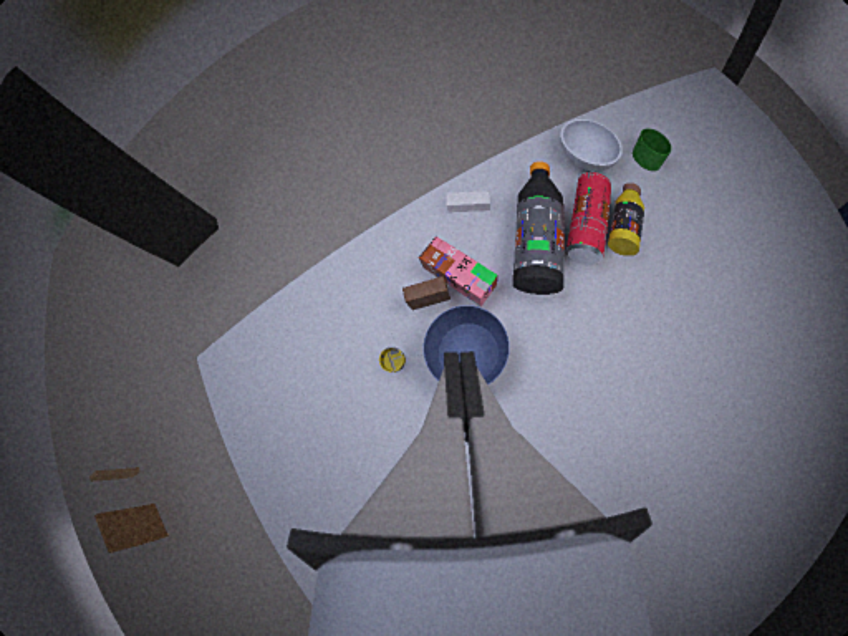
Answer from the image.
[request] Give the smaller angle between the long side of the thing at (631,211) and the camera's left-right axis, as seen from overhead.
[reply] 67°
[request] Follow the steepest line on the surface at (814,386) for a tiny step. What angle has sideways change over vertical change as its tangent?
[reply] 90°
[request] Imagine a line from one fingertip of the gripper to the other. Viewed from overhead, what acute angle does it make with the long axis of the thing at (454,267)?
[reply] 39°
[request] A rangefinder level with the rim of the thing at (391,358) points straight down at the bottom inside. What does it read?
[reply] 0.6 inches
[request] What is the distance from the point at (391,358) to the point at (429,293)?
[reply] 4.1 inches
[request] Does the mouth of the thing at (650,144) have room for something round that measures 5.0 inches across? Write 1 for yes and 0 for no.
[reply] 0
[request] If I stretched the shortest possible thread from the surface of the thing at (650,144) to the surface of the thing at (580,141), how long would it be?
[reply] 1.6 inches
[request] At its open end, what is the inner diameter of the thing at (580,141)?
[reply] 3.8 inches
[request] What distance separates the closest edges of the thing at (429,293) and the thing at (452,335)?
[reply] 1.1 inches
